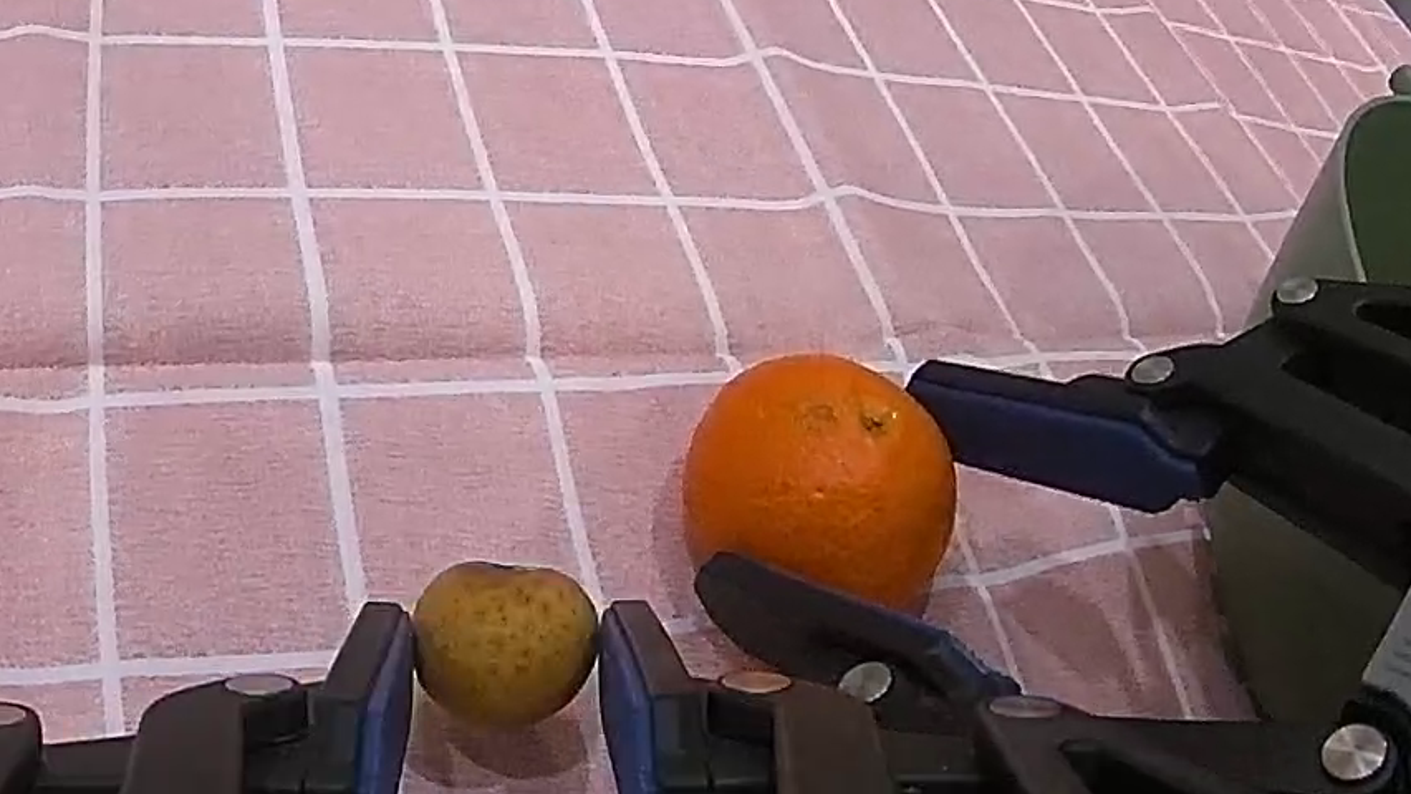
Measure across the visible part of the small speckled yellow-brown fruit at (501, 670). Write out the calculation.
Actual span ≈ 2.1 cm
Edge pixels: (498, 729), (509, 565)
Span in pixels = √((509 − 498)² + (729 − 565)²) = 164 px
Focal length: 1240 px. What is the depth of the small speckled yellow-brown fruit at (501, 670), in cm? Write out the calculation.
Distance = focal length × actual span / span in pixels = 1240 × 2.1 / 164 = 15.9 cm
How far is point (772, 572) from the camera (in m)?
0.178
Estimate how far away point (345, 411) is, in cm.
20.5
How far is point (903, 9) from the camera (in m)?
0.331
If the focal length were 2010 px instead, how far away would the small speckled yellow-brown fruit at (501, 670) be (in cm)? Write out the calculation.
Distance = focal length × actual span / span in pixels = 2010 × 2.1 / 164 = 25.7 cm
